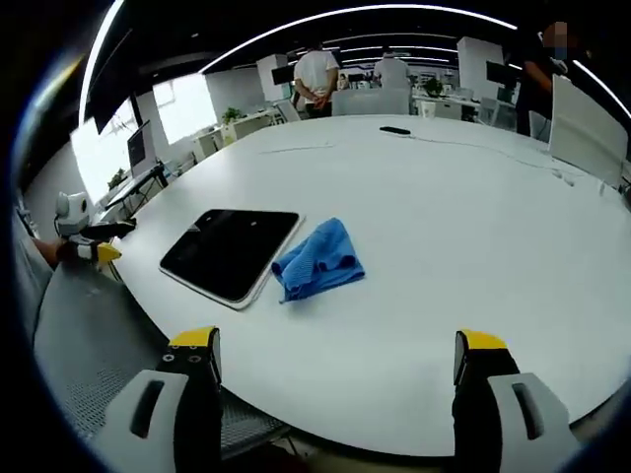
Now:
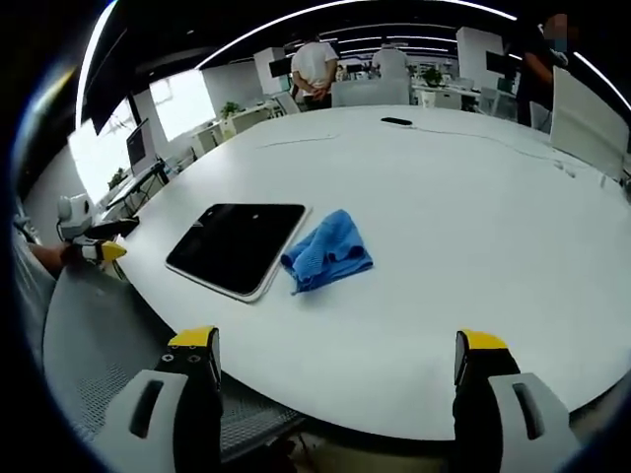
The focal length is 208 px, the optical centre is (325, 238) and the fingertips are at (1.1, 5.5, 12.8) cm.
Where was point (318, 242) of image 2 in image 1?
[309, 251]
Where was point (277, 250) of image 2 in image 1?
[269, 258]
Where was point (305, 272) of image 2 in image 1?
[293, 281]
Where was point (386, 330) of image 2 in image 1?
[377, 340]
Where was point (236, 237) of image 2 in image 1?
[230, 244]
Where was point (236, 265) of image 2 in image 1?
[229, 271]
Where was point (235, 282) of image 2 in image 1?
[226, 288]
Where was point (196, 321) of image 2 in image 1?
[190, 325]
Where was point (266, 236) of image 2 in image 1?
[261, 243]
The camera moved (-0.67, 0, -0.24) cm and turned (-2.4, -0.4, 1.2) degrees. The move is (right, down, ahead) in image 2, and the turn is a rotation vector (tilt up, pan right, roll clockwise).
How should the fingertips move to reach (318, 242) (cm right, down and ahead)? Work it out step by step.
In image 1: (309, 251)
Lens distortion: small
Without the rotation = (309, 251) rotated by (2.4, 0.4, -1.2) degrees = (311, 243)
Shift in x = 311 − 318 = -7 px, too small to triangulate
Depth by eye ≈ 20.8 cm
Right of the camera = (x − centre x) × depth ÷ focal length = (318 − 325) × 20.8 ÷ 208 = -0.7 cm
Down from the camera = (y − centre y) × depth ÷ focal length = (242 − 238) × 20.8 ÷ 208 = 0.4 cm
From the fingertips = (right, down, depth) − fingertips = (-0.7, 0.4, 20.8) − (1.1, 5.5, 12.8) = (-1.8, -5.1, 8.0) cm
Would closing now pinch that exact spot? no
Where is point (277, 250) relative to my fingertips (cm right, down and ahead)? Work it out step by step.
In image 1: (269, 258)
Lens distortion: small
Without the rotation = (269, 258) rotated by (2.4, 0.4, -1.2) degrees = (271, 250)
Shift in x = 271 − 277 = -6 px, too small to triangulate
Depth by eye ≈ 24.3 cm
Right of the camera = (x − centre x) × depth ÷ focal length = (277 − 325) × 24.3 ÷ 208 = -5.6 cm
Down from the camera = (y − centre y) × depth ÷ focal length = (250 − 238) × 24.3 ÷ 208 = 1.4 cm
From the fingertips = (right, down, depth) − fingertips = (-5.6, 1.4, 24.3) − (1.1, 5.5, 12.8) = (-6.7, -4.1, 11.5) cm
Would closing now pinch that exact spot? no
